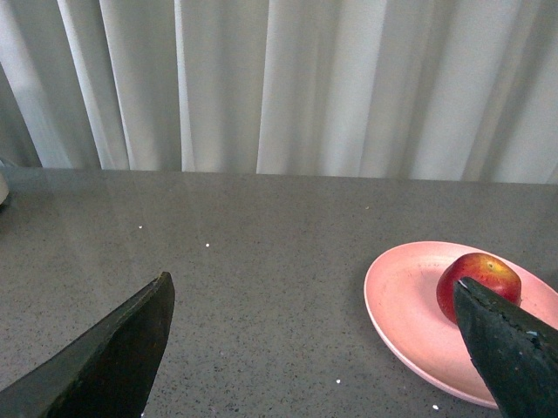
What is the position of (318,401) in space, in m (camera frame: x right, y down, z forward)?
(0.037, 0.171, 0.316)

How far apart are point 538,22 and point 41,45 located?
845 millimetres

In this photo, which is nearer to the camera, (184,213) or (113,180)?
(184,213)

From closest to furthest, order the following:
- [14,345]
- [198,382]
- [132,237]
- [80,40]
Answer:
1. [198,382]
2. [14,345]
3. [132,237]
4. [80,40]

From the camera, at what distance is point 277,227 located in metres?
0.555

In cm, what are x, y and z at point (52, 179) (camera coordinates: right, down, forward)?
(-45.9, -7.0, 70.1)

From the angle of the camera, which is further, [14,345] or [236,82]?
[236,82]

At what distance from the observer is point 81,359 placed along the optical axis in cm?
6.7

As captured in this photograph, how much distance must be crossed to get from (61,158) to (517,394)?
0.845 m

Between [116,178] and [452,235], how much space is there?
2.079 feet

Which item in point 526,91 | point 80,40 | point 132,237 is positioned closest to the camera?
point 132,237

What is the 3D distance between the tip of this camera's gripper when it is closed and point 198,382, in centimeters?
28.0

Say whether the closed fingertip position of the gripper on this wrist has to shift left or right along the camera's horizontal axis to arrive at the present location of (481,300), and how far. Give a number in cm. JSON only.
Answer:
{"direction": "right", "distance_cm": 4.2}

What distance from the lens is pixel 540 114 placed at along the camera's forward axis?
24.91 inches

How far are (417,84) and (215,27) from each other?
0.364 metres

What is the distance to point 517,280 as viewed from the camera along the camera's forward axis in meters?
0.351

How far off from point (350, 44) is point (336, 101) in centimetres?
9.7

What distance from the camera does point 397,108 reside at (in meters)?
0.640

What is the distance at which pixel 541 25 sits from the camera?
1.872ft

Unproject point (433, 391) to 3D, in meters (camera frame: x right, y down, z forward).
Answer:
(0.146, 0.167, 0.325)

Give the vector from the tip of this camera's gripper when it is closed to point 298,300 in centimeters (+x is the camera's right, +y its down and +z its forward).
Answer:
(1.6, 8.4, 31.8)

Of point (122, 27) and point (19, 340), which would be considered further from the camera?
point (122, 27)

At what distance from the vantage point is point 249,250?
50.4 centimetres

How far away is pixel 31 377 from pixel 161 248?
463 mm

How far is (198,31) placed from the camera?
0.565 m

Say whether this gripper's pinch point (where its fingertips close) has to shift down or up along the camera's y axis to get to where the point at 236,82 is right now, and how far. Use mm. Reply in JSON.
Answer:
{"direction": "up", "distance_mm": 263}

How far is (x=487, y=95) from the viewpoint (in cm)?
61.3
